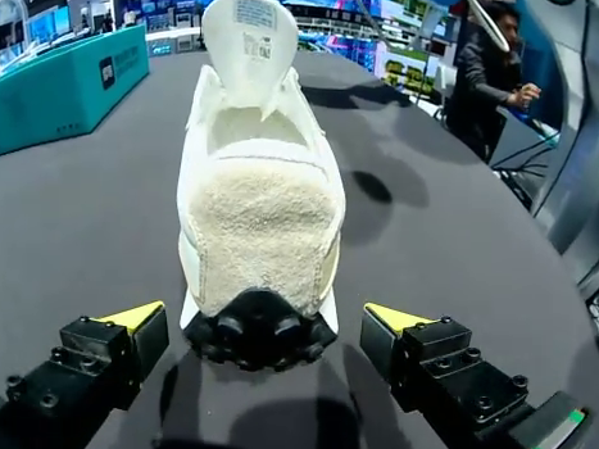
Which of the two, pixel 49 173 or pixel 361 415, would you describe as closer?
pixel 361 415

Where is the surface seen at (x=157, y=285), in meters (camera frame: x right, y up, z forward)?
(-0.096, -0.043, 0.164)

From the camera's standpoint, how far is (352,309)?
0.558 ft

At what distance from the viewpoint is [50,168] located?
0.238 metres

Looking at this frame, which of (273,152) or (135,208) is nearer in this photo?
(273,152)

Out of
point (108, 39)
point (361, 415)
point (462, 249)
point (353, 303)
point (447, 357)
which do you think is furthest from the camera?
point (108, 39)

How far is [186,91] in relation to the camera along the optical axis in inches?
16.78

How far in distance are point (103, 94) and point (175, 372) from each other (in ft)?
1.435

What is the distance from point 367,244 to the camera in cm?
21.1

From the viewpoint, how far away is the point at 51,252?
16.1 cm

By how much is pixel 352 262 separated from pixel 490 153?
1.272m

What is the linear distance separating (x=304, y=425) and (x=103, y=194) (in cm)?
26.2

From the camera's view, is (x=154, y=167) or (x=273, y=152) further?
(x=154, y=167)

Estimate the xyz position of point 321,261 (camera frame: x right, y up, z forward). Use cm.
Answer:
(0.7, -1.2, 9.0)

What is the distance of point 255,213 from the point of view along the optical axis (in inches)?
2.89

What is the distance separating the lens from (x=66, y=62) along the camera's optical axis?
0.697ft

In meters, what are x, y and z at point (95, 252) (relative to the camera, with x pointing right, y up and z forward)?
(-0.162, -0.025, 0.172)

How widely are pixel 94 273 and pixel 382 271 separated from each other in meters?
0.217

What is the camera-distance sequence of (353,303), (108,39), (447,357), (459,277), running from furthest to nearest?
(108,39), (459,277), (353,303), (447,357)

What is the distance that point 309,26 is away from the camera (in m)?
1.933

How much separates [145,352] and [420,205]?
0.838 ft

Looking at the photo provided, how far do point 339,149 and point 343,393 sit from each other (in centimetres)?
25.8

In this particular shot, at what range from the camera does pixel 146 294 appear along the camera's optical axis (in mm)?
158
